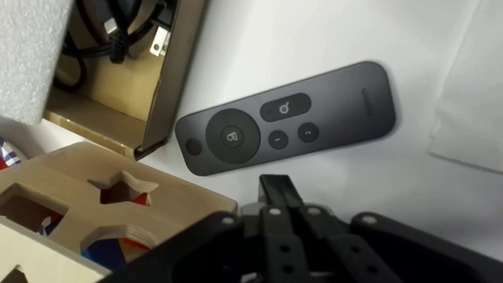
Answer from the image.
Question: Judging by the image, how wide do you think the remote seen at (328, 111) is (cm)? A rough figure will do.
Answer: About 5 centimetres

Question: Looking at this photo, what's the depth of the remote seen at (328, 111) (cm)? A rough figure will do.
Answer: About 21 centimetres

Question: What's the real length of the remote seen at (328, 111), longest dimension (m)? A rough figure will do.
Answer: About 0.14 metres

